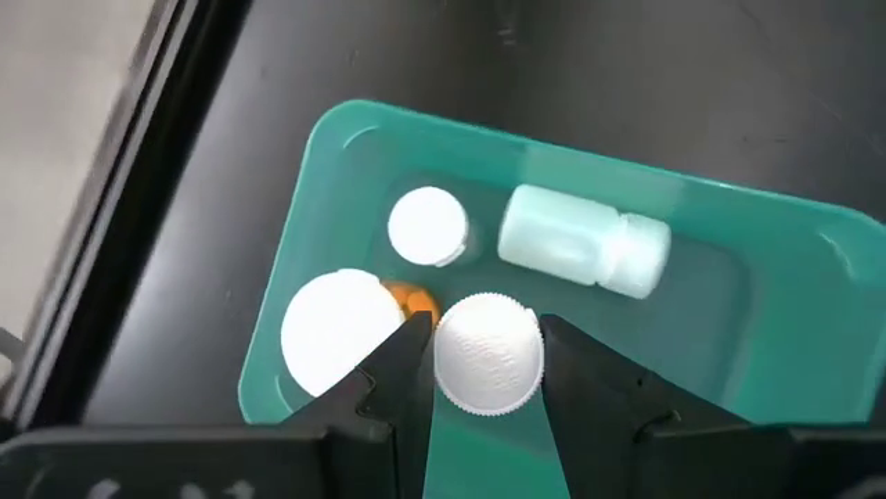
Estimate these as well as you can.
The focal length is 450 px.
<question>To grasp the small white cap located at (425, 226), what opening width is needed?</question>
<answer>2.7 cm</answer>
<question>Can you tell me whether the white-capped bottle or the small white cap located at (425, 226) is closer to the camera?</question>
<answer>The white-capped bottle</answer>
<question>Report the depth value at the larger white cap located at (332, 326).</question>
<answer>14.6 cm</answer>
